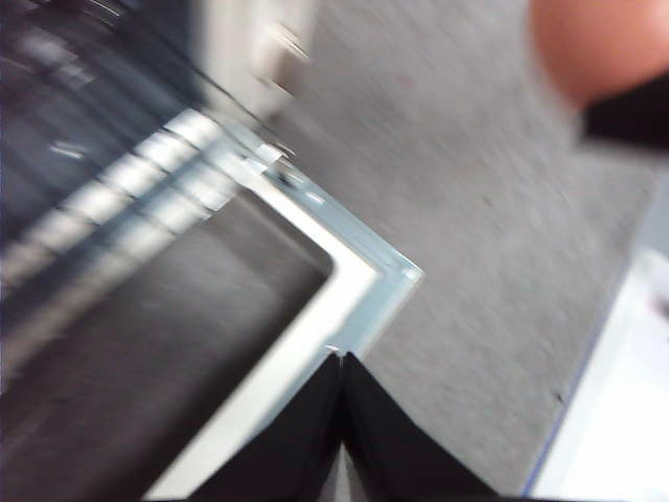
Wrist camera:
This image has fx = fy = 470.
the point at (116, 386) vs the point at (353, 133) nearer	the point at (116, 386)
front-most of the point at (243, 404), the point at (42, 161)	the point at (243, 404)
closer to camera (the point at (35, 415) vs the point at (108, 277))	the point at (35, 415)
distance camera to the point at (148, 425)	11 in
